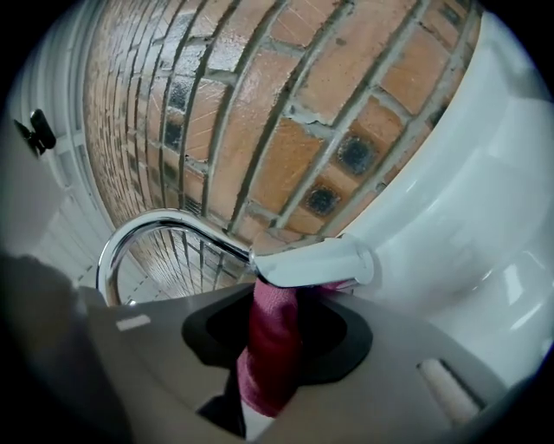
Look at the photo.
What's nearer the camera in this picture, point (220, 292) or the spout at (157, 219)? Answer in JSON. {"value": "point (220, 292)"}
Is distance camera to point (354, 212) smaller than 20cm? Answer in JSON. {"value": true}
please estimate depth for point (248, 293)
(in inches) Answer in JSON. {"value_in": 3.0}
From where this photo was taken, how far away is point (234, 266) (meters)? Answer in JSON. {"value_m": 0.303}
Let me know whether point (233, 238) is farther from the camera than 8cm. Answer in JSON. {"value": true}
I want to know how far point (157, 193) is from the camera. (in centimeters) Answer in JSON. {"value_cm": 24.2}
